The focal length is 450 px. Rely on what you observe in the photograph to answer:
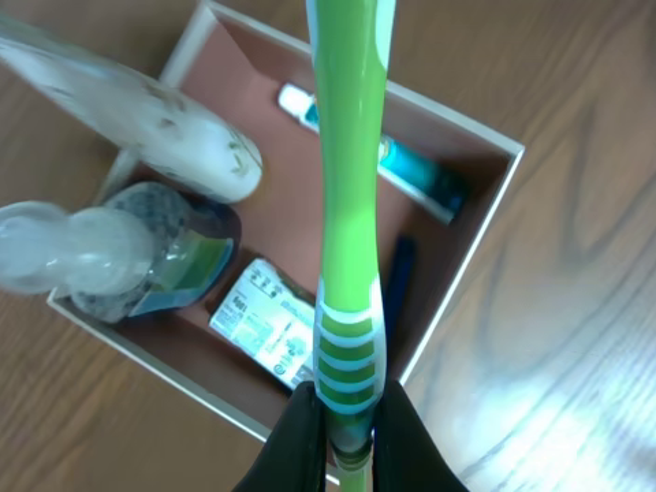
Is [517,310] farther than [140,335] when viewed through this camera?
Yes

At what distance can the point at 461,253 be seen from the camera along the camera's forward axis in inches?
9.25

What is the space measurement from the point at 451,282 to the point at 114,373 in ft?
0.869

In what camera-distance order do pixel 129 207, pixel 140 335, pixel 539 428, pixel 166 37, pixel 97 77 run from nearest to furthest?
pixel 97 77 → pixel 129 207 → pixel 140 335 → pixel 539 428 → pixel 166 37

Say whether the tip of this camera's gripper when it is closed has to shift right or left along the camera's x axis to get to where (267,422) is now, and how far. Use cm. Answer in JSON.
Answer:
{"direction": "left", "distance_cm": 3.5}

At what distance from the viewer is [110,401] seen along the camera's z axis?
33.7 cm

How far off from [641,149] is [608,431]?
18.8 centimetres

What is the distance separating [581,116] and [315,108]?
182 mm

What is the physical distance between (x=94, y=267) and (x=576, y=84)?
31.4 cm

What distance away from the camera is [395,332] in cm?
30.2

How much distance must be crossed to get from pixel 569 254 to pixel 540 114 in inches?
3.87

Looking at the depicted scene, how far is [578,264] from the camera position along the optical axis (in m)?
0.291

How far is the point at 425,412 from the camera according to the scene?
30.1cm

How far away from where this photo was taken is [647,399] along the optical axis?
280 millimetres

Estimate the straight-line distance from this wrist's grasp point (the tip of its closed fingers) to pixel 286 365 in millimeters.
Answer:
201

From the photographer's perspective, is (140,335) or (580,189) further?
(580,189)

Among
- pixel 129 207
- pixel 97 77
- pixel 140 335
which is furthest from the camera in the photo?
pixel 140 335

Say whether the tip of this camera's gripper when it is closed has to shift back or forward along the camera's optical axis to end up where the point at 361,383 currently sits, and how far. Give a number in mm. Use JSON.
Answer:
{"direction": "back", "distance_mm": 18}

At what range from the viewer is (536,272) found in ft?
0.968

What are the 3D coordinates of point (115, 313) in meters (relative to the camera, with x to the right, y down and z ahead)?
(-0.111, 0.035, 0.234)

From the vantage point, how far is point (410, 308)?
11.88 inches

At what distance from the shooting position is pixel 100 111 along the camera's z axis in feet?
0.496

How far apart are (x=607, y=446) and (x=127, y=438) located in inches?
13.24

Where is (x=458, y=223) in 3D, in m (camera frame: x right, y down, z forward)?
(0.088, -0.015, 0.296)

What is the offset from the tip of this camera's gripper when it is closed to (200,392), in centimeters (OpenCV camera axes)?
(-6.8, 4.3, 13.8)

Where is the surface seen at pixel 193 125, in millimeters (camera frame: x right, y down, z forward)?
(-58, -52, 192)

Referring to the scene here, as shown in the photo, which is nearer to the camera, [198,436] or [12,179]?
[198,436]
